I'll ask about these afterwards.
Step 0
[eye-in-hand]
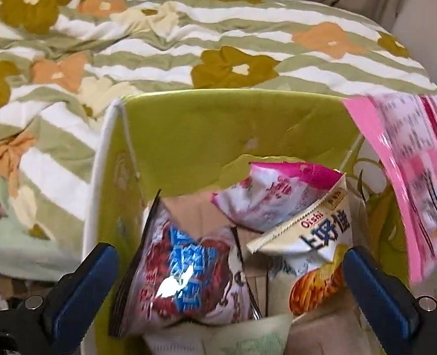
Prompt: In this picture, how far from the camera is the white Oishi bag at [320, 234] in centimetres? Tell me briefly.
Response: About 19.5 centimeters from the camera.

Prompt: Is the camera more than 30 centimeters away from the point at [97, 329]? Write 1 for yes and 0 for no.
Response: 0

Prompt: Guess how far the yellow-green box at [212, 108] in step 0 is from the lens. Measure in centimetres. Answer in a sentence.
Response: The camera is 22.1 centimeters from the yellow-green box at [212, 108] in step 0.

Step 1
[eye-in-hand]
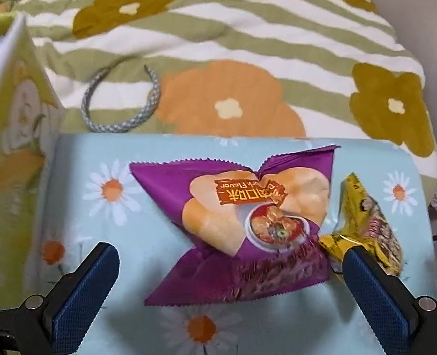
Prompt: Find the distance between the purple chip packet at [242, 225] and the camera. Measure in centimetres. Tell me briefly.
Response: About 12.3 centimeters from the camera.

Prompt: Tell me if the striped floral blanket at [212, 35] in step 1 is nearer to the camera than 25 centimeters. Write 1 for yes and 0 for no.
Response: 0

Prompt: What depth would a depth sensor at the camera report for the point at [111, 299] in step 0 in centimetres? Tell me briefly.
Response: Roughly 14.8 centimeters.

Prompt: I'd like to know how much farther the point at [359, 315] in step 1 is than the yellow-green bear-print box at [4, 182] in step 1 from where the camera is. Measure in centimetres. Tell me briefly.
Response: Approximately 7.0 centimeters.

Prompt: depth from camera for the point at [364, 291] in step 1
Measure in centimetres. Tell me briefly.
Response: Approximately 8.4 centimeters.

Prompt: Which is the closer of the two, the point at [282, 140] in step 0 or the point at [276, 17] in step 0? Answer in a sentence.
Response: The point at [282, 140] in step 0 is the nearer one.

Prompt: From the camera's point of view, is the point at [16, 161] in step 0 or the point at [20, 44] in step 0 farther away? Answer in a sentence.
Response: I'd go with the point at [20, 44] in step 0.

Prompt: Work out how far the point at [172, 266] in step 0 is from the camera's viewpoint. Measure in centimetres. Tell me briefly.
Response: About 16.8 centimeters.

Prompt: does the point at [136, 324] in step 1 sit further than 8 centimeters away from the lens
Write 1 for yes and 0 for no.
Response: 1

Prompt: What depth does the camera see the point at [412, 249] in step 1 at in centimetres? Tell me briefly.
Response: About 21.8 centimeters.

